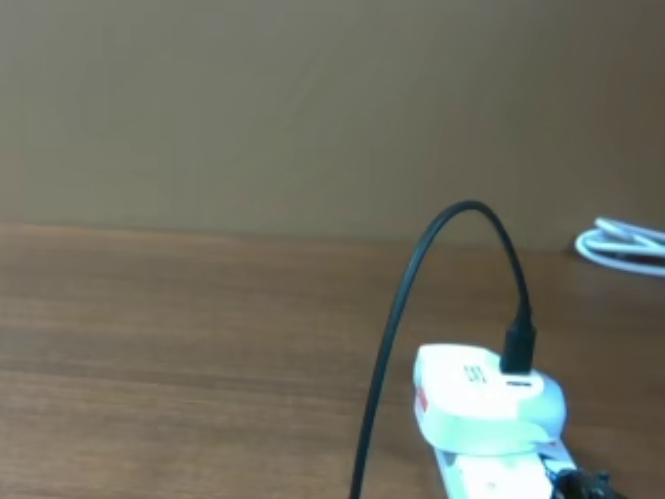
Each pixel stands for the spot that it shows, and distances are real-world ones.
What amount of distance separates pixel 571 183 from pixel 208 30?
357mm

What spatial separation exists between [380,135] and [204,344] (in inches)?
10.47

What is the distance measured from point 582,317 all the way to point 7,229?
501 millimetres

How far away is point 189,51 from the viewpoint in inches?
22.48

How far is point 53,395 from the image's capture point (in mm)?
393

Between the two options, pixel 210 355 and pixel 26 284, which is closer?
pixel 210 355

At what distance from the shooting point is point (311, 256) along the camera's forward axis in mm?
617

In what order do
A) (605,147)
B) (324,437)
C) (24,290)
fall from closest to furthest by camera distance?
(324,437), (24,290), (605,147)

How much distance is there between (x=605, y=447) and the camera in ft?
1.393

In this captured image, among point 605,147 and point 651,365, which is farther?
point 605,147

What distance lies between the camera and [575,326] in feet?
1.837

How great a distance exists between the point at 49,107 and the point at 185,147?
0.416 ft

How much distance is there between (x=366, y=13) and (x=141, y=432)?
1.270ft

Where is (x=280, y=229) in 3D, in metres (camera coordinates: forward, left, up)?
(0.653, 0.052, 0.019)

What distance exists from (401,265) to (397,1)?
22.4cm

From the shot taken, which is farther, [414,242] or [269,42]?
[414,242]

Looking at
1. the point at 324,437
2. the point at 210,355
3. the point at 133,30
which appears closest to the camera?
the point at 324,437

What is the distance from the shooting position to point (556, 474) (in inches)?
14.02

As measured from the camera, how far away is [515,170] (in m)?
0.655

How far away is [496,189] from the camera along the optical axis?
26.05 inches

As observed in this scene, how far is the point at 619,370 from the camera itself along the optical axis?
50.6 centimetres

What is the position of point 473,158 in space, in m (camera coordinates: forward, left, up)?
(0.645, -0.123, 0.082)

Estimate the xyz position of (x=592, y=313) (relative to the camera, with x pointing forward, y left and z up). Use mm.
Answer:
(582, -203, -51)
